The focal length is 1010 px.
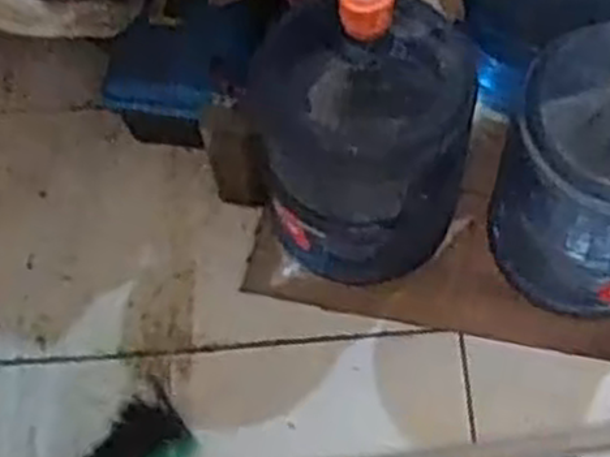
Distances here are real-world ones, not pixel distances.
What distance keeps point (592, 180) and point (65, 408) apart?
2.372ft

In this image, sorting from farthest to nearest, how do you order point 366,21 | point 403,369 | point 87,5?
point 403,369
point 87,5
point 366,21

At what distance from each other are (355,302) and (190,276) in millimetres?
235

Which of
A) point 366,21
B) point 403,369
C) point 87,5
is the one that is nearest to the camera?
point 366,21

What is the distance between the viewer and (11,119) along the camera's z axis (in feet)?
4.988

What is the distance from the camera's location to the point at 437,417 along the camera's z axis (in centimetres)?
131.7

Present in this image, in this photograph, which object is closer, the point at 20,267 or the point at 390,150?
the point at 390,150

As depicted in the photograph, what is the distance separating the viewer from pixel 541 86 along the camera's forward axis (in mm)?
1155

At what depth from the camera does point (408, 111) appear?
1.106m

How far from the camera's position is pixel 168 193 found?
149.4cm

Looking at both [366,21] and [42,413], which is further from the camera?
[42,413]

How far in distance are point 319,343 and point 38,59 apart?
2.064 feet

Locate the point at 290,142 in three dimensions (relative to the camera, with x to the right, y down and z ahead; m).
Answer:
(-0.015, -0.094, 1.103)

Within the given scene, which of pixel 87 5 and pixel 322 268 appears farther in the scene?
pixel 322 268

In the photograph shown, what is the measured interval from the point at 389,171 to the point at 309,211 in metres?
0.164

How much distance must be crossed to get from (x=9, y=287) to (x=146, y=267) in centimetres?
18.1

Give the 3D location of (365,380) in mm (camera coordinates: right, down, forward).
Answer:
(82, 203, 1342)

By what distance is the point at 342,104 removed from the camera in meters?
1.078

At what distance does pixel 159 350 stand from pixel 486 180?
523 mm

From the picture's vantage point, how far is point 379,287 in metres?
1.389

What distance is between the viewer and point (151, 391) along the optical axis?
1.351 metres

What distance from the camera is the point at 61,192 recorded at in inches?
58.39

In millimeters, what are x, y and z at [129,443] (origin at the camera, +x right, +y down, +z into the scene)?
(-223, 275, 1326)
